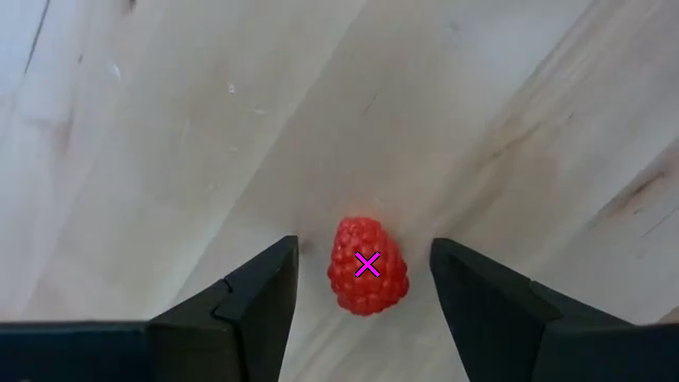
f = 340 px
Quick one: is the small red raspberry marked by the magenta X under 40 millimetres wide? yes
